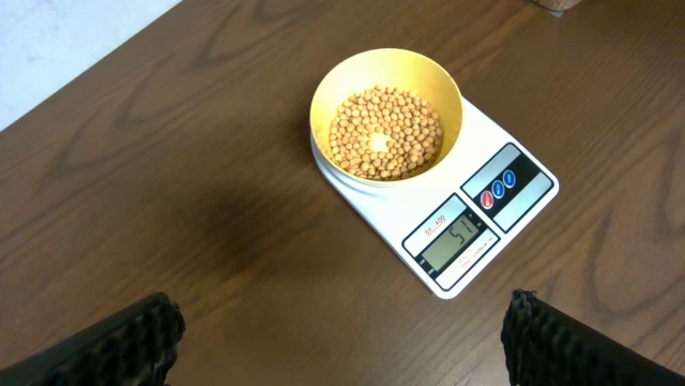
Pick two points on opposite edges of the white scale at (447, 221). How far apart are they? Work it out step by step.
Actual span ~ 15.1 cm
Edges: (373, 228), (487, 118)
Span in pixels = sqrt((487 - 373)**2 + (228 - 118)**2) = 158 px
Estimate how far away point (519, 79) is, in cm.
36.6
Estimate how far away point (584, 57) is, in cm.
36.8
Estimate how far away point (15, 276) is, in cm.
34.0
